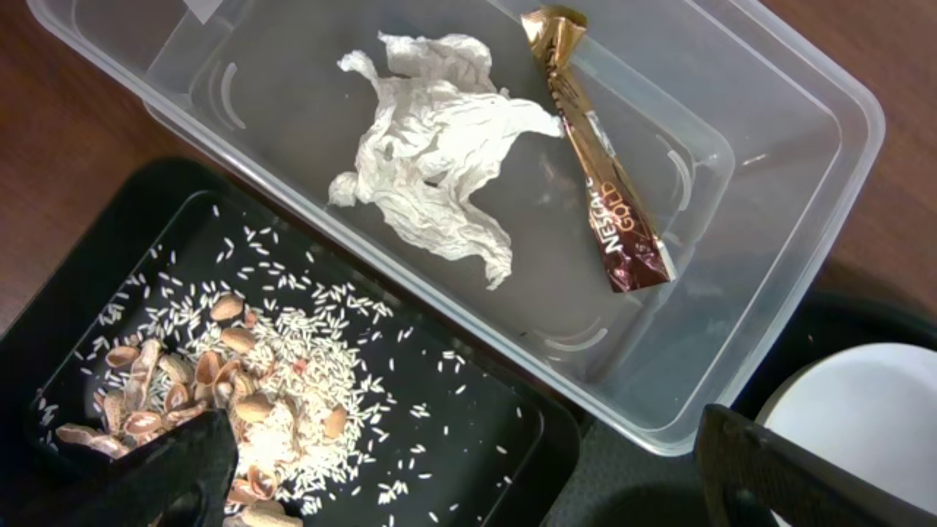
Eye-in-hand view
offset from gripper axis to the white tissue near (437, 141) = left by 0.017 meters, up by 0.021 meters
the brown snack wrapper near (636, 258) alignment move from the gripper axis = right by 0.095 meters, down by 0.044 meters
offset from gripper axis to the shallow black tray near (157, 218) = left by 0.176 meters, down by 0.022 meters
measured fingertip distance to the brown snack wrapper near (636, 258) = 0.203 meters
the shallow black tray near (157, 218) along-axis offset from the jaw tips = 0.180 meters
